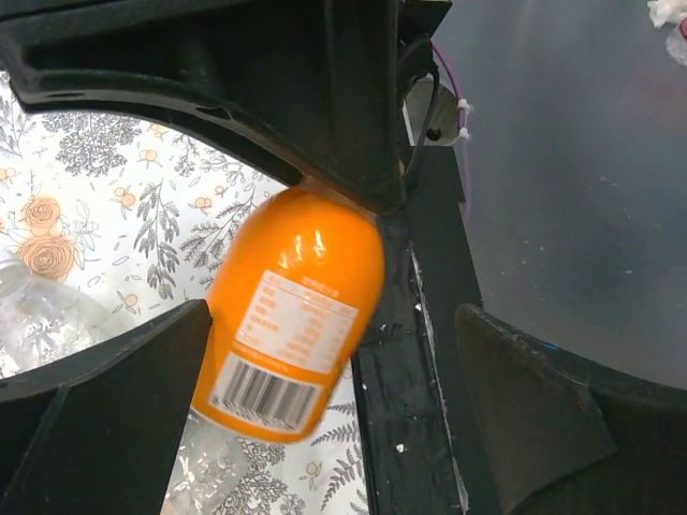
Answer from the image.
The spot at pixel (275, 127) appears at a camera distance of 4.8 inches.
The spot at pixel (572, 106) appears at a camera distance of 18.5 inches.
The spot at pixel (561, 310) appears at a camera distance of 14.9 inches.
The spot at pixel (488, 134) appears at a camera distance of 17.3 inches.
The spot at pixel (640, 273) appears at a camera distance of 16.0 inches.
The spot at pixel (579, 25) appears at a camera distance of 20.6 inches.
